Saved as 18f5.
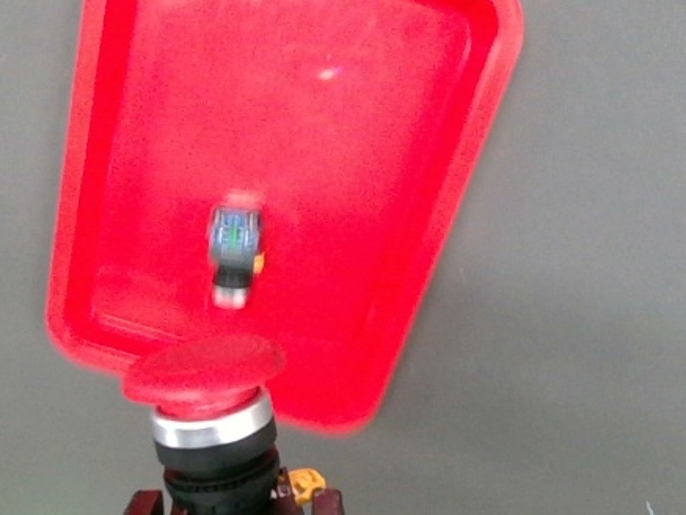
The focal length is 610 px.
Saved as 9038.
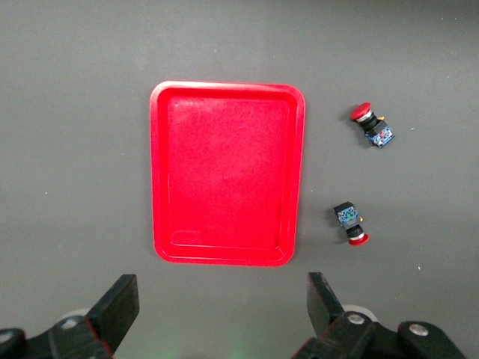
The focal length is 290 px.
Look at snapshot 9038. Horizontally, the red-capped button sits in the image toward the right.
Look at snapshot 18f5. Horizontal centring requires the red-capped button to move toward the right.
